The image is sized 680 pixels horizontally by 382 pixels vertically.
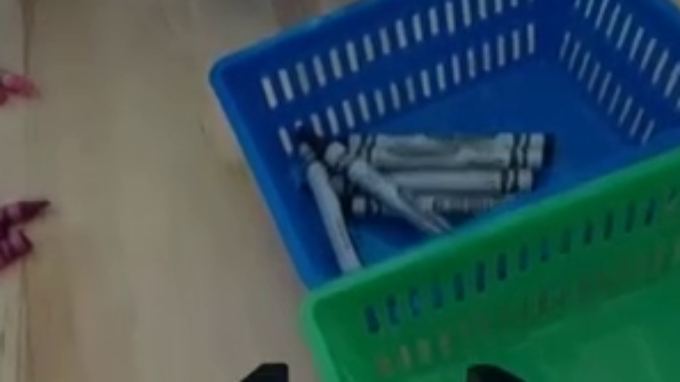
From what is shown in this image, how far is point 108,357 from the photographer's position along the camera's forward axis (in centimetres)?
27.3

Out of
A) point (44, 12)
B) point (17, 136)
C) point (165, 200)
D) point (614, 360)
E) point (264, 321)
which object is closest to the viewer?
point (614, 360)

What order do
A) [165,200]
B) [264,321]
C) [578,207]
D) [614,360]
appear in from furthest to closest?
[165,200] > [264,321] > [614,360] > [578,207]

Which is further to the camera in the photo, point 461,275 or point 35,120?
point 35,120

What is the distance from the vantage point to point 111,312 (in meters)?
0.286

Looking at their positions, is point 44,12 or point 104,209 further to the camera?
point 44,12

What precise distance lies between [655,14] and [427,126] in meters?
0.095

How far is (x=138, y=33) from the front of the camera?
39.3 cm

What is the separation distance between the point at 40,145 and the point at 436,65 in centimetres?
18.9

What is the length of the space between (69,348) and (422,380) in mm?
136

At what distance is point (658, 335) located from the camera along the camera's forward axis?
0.798ft

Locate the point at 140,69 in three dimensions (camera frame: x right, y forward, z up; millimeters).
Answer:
(-100, 375, 60)

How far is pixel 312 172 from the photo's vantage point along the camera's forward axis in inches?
11.44

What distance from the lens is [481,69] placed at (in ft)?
1.056

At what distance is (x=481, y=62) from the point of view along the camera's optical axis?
12.62 inches

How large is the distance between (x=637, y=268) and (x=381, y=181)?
0.094 metres

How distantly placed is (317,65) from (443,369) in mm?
126

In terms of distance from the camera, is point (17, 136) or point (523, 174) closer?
point (523, 174)

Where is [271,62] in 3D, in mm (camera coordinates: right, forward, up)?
(-26, 285, 47)

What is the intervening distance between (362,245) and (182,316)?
74 mm

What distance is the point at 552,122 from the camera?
12.07 inches

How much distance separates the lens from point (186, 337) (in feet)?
0.898

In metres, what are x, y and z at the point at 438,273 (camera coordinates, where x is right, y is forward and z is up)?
(0.028, 0.215, -0.024)
